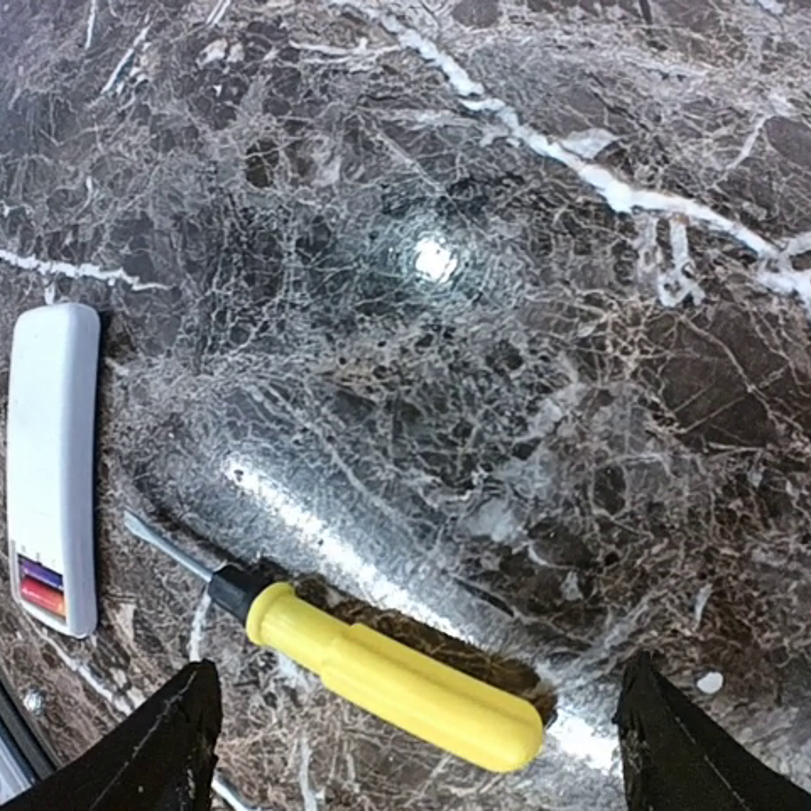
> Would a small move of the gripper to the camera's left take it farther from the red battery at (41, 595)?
No.
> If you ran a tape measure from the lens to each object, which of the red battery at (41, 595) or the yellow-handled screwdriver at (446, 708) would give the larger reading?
The red battery.
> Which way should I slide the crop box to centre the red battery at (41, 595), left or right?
Left.
